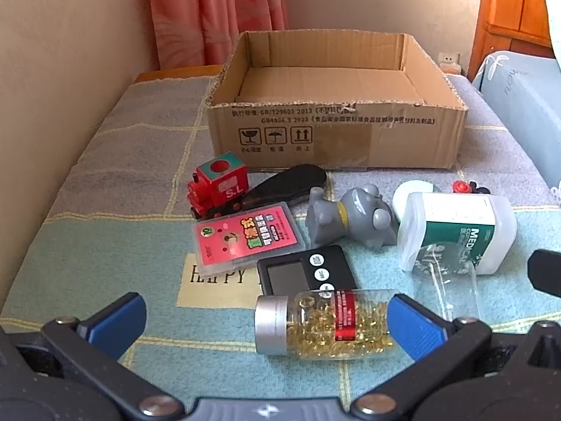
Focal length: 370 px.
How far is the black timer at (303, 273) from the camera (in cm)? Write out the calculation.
Actual size ≈ 6.9 cm
Endpoints: (260, 281), (349, 266)
Size in the image = √((349 − 260)² + (281 − 266)²) = 90 px
Distance from the camera = focal length × actual size / size in the image = 370 × 6.9 / 90 = 28.4 cm
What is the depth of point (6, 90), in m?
0.290
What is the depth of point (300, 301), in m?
0.224
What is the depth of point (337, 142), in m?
0.347
